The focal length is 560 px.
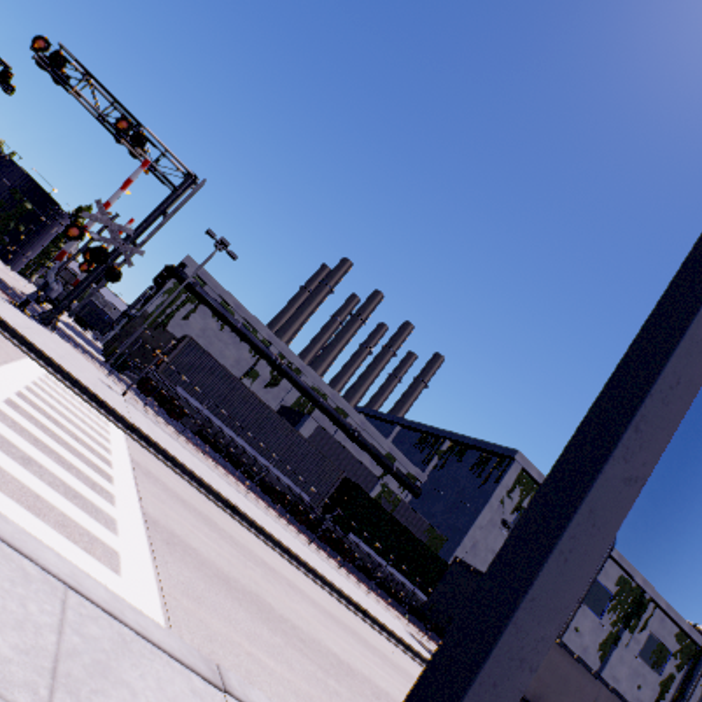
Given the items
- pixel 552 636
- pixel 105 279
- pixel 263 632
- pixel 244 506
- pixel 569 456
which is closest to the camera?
pixel 552 636

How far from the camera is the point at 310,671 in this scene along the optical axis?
23.4 ft

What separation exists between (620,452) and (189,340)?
97.5 ft

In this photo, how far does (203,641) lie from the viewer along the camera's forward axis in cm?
512

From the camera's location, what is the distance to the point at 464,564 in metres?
25.1

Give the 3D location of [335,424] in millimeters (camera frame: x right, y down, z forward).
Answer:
(-1588, 6599, 51474)

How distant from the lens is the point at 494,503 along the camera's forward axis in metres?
47.6

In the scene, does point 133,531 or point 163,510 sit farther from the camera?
point 163,510

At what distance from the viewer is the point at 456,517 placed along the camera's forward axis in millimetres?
49490

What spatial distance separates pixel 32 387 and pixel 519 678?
10.2m

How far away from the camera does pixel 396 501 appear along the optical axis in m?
46.3

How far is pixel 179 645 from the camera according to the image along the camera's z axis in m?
3.73

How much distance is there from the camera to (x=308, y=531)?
3308 cm

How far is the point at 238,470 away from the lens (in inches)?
1359

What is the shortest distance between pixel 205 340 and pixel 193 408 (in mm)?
18589

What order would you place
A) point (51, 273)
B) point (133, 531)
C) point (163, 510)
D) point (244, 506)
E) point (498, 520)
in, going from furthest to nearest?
point (498, 520) → point (51, 273) → point (244, 506) → point (163, 510) → point (133, 531)

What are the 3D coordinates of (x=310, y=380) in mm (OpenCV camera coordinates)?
(-3819, 2627, 51222)

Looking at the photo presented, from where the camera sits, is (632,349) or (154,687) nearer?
(632,349)

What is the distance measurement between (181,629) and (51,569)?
6.81ft

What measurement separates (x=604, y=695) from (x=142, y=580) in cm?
2733

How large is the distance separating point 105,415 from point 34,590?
11.6m

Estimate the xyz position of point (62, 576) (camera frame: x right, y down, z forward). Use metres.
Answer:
(-1.70, 1.32, 3.27)

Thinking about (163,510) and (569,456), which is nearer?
(569,456)
